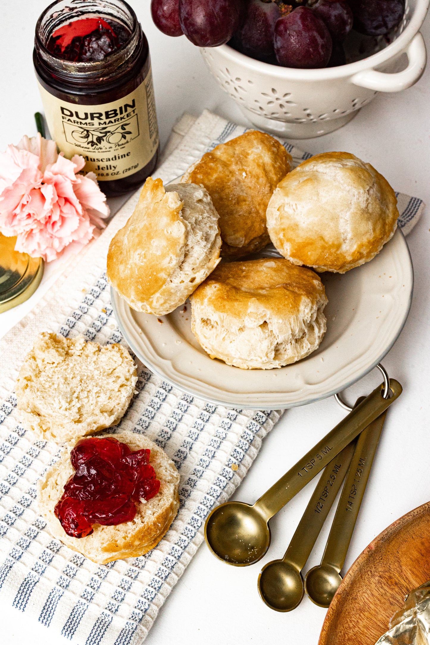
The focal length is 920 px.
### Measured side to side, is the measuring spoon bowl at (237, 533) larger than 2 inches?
No

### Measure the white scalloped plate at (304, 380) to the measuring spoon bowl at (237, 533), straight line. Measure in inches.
It's about 3.4 inches.

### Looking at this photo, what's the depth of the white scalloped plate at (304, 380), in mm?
That's 471 millimeters.

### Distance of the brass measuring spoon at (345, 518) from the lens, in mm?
Its depth is about 471 millimeters.

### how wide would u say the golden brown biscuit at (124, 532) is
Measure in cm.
Around 6.7 centimeters, I'd say.

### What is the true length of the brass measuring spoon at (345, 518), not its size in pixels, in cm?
About 10.5 centimeters, I think.

